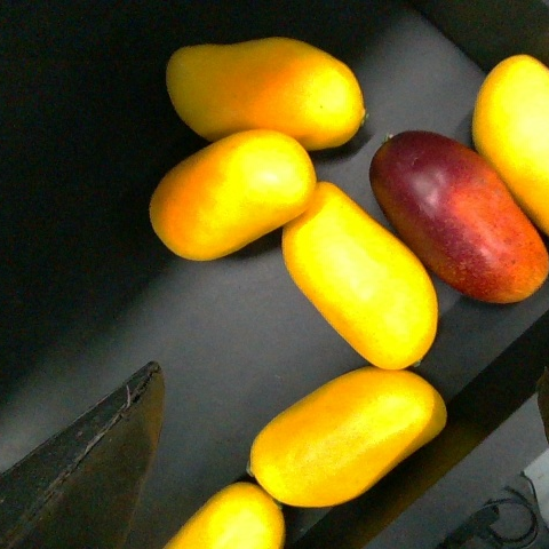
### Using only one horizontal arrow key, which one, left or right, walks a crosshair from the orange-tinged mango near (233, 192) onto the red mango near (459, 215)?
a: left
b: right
b

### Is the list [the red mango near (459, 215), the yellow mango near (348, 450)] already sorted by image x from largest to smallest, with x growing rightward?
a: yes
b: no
a

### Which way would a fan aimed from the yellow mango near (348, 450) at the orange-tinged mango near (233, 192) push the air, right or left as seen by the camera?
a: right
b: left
b

